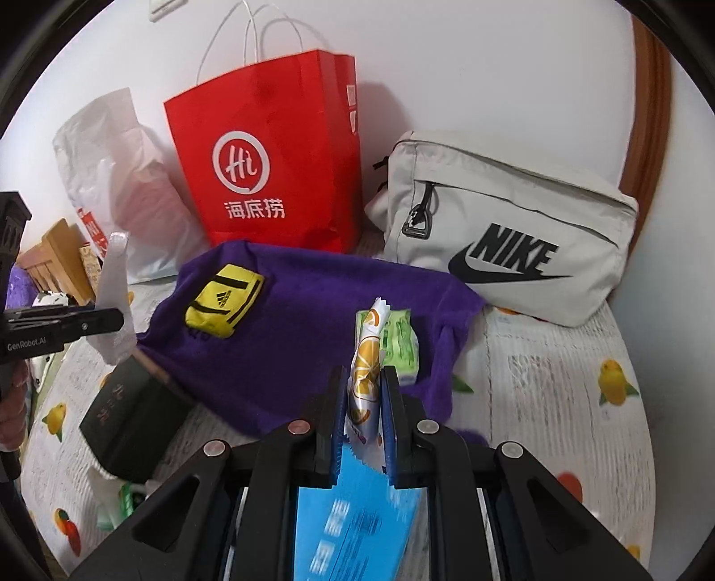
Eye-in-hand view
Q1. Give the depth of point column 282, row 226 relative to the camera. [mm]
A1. 329 mm

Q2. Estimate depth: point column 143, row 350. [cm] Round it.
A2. 21 cm

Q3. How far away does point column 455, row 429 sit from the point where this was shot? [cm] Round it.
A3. 21 cm

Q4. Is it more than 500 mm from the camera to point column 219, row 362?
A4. No

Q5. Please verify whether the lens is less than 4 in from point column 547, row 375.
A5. No

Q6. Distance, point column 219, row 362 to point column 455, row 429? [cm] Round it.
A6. 24 cm

